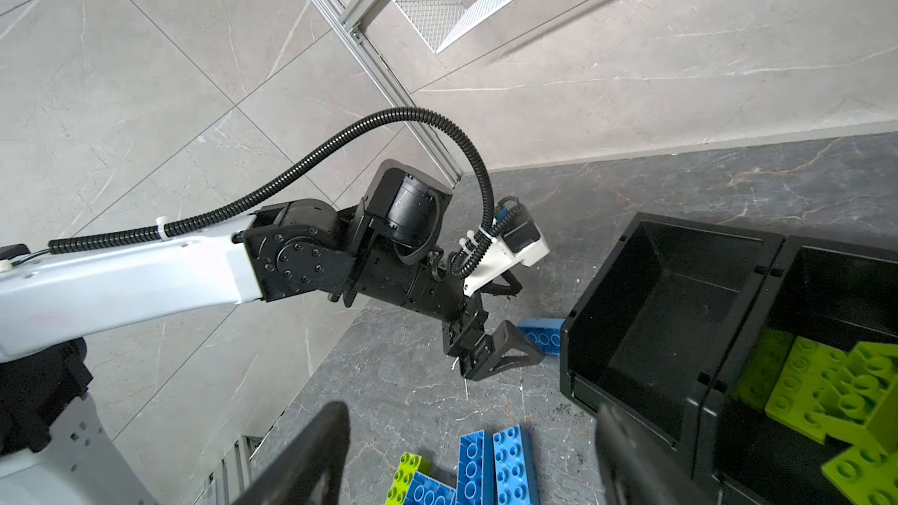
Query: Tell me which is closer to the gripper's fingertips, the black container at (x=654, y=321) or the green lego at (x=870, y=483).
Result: green lego
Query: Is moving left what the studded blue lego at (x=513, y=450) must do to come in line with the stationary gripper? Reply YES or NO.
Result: YES
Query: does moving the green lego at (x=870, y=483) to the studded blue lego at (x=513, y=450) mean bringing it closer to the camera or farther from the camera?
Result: farther
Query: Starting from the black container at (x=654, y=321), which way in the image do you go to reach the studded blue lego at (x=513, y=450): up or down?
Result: down
